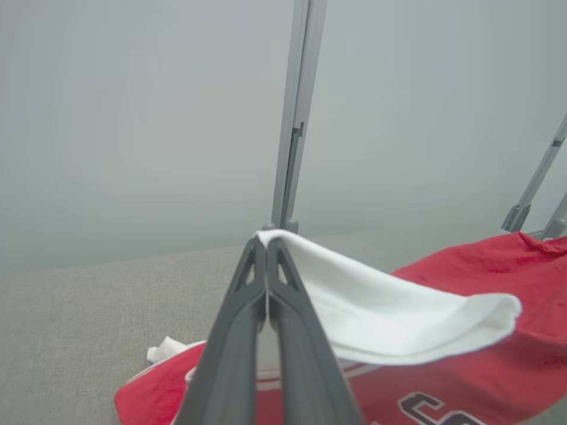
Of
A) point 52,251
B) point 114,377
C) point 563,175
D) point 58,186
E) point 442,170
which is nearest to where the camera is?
point 114,377

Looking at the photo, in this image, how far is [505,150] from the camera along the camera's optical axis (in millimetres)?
1003

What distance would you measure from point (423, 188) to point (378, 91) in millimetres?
377

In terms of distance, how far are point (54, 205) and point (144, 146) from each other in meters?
0.223

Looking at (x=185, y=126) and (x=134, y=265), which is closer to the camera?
(x=134, y=265)

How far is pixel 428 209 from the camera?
100.9 centimetres

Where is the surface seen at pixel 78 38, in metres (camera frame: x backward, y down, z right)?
(-0.469, -0.293, -0.341)

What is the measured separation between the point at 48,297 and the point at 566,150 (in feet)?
5.113

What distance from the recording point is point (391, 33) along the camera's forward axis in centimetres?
67.3

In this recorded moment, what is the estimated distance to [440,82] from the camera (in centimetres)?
78.1

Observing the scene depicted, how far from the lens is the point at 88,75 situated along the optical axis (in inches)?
19.61

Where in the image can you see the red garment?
[543, 307]

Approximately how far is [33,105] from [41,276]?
12.65 inches

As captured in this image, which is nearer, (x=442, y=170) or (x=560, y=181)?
(x=442, y=170)

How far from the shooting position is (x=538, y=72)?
0.884 metres

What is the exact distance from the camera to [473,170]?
0.995 meters

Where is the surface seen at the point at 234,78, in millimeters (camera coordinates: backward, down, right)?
(-594, -271, -98)

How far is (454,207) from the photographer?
1052mm
